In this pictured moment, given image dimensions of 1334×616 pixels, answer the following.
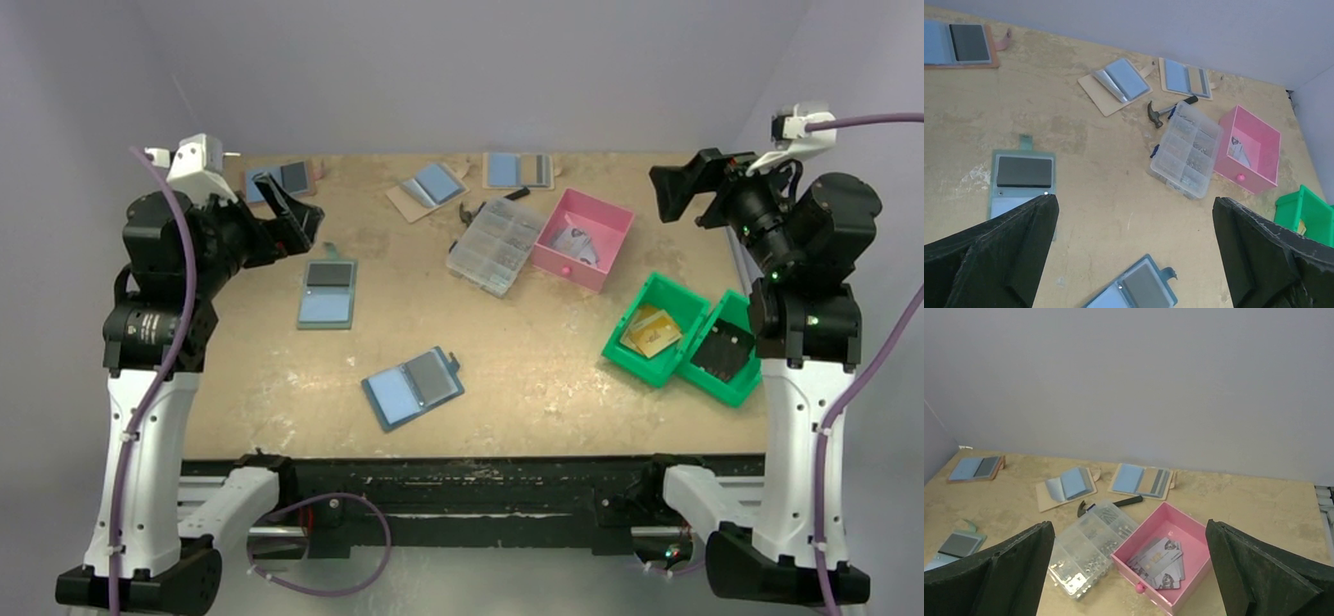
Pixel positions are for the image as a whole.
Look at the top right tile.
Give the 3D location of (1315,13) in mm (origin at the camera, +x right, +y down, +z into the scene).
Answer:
(463, -350, 650)

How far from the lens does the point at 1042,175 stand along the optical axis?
500 mm

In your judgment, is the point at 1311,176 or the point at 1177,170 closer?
the point at 1177,170

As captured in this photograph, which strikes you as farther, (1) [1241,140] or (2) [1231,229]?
(1) [1241,140]

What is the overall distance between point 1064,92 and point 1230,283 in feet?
1.788

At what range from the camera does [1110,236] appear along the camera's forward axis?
0.513 m

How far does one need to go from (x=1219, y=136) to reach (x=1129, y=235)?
1.052 feet

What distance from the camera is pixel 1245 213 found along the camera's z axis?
4.24 inches

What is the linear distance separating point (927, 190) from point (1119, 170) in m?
0.316

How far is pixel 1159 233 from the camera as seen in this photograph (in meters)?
0.551

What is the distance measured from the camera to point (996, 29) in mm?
595

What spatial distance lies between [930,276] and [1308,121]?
1.079m

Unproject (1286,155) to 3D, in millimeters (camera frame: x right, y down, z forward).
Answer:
(472, 3, 793)

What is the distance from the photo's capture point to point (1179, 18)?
0.640 meters

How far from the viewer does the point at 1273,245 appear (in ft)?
0.255

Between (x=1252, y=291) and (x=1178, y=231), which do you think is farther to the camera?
(x=1178, y=231)

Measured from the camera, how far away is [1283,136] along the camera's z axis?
2.696 ft
